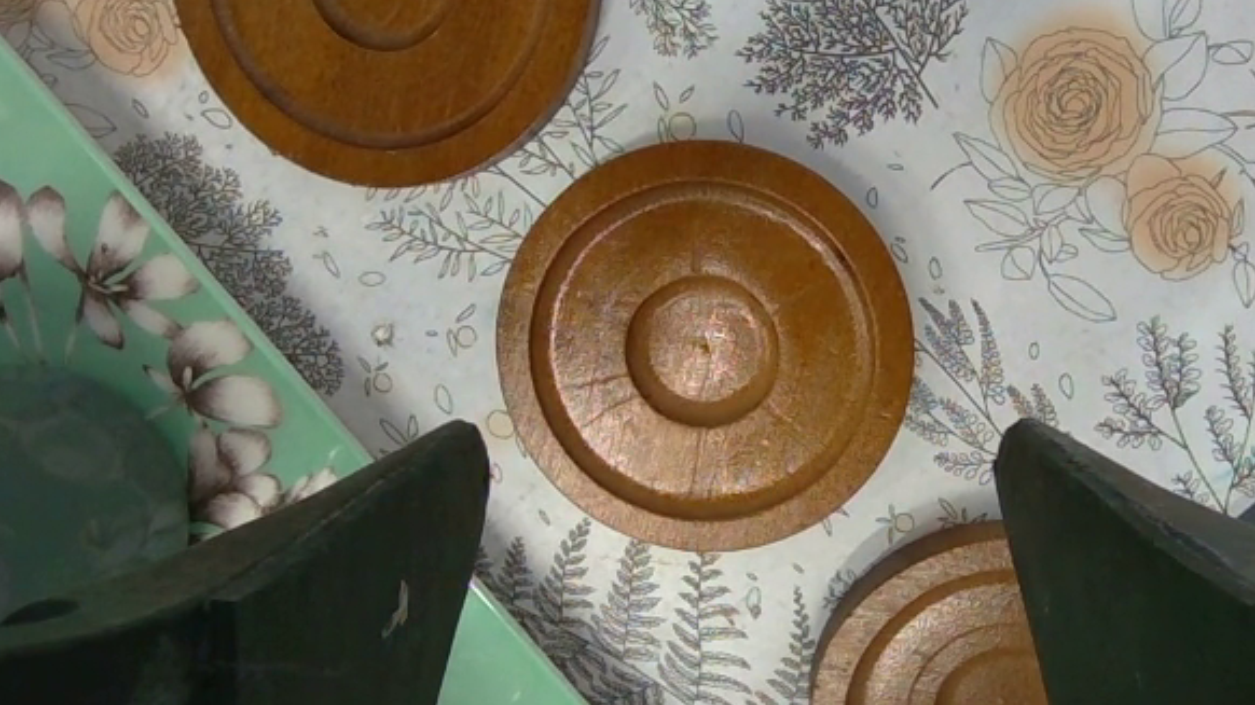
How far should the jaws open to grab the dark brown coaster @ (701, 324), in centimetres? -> ~11 cm
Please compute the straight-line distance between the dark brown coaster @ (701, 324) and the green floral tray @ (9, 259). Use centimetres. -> ~20 cm
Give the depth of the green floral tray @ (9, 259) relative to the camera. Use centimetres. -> ~26 cm
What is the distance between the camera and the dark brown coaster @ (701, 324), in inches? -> ~10 in
